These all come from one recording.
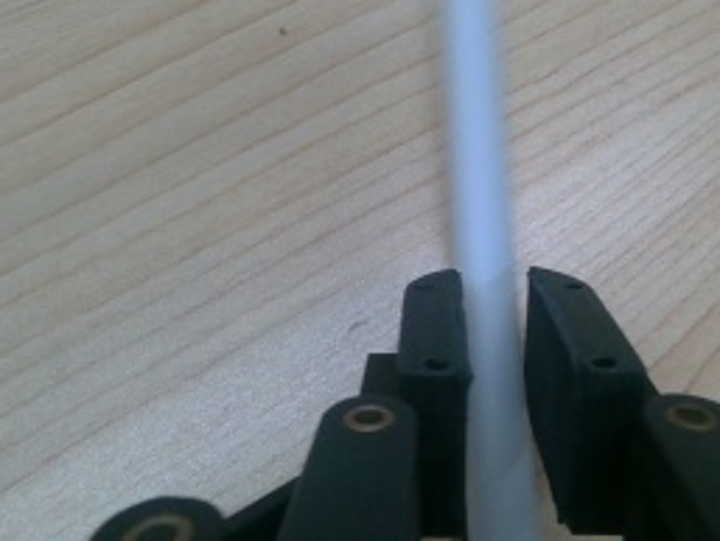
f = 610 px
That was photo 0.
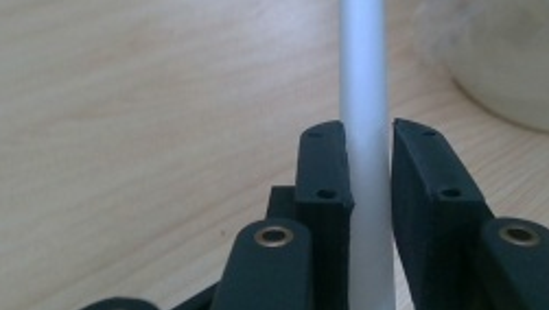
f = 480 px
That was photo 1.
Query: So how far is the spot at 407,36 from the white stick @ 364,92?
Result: Approximately 10.5 inches.
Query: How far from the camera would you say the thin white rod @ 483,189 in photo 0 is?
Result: It's about 4.8 inches away.
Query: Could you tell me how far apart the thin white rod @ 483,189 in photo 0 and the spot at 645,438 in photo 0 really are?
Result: About 2.6 inches, straight-line.
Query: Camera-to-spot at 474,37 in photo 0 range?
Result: I'd estimate 5.3 inches.
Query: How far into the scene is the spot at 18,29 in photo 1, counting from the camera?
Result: 13.8 inches, roughly.
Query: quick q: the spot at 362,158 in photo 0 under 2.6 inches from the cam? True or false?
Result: False
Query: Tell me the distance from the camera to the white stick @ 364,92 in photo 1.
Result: 4.0 inches from the camera.
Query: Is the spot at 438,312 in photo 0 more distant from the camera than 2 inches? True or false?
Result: True
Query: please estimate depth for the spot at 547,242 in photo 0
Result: It's roughly 4.6 inches from the lens.
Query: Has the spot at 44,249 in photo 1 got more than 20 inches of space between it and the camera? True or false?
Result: False
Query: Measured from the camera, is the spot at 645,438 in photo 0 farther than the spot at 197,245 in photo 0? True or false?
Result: False
